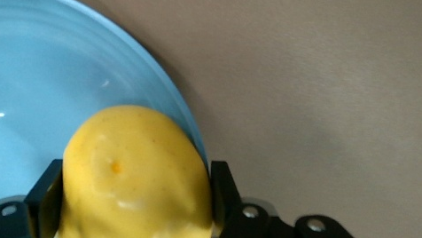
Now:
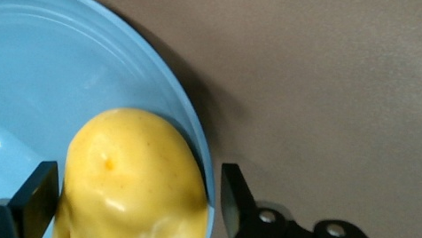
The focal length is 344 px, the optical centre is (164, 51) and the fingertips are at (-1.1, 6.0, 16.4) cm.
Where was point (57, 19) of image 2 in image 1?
[55, 25]
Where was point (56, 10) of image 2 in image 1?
[53, 17]
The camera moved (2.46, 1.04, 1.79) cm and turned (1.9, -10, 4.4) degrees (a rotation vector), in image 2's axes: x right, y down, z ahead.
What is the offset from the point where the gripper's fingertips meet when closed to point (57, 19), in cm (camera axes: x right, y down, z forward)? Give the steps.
Match in image 1: (55, 25)
Lens distortion: small
Corrected for the turn = (55, 25) rotated by (-1.9, 10, -4.4) degrees = (117, 43)
Parallax in x = 117 - 57 = 60 px
Pixels from centre = 117 - 164 = -47 px
Depth = (focal length * move right - pixels from centre * move ahead) / parallax = (344 * 2.46 - (-47) * 1.79) / 60 = (846.24 - (-84.13)) / 60 = 930.37 / 60 = 15.5 cm
Right of the camera = (x - centre x) * depth / focal length = (57 - 164) * 15.5 / 344 = -4.8 cm
Down from the camera = (y - centre y) * depth / focal length = (19 - 51) * 15.5 / 344 = -1.4 cm
From the fingertips = (right, down, depth) - fingertips = (-4.8, -1.4, 15.5) - (-1.1, 6.0, 16.4) = (-3.7, -7.4, -0.9) cm
Between the fingers? no
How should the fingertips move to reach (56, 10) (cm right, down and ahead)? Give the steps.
Match in image 1: (53, 17)
Lens distortion: small
Corrected for the turn = (53, 17) rotated by (-1.9, 10, -4.4) degrees = (115, 36)
Parallax in x = 115 - 56 = 59 px
Pixels from centre = 115 - 164 = -49 px
Depth = (focal length * move right - pixels from centre * move ahead) / parallax = (344 * 2.46 - (-49) * 1.79) / 59 = (846.24 - (-87.71)) / 59 = 933.95 / 59 = 15.8 cm
Right of the camera = (x - centre x) * depth / focal length = (56 - 164) * 15.8 / 344 = -5.0 cm
Down from the camera = (y - centre y) * depth / focal length = (10 - 51) * 15.8 / 344 = -1.9 cm
From the fingertips = (right, down, depth) - fingertips = (-5.0, -1.9, 15.8) - (-1.1, 6.0, 16.4) = (-3.9, -7.9, -0.6) cm
Between the fingers? no
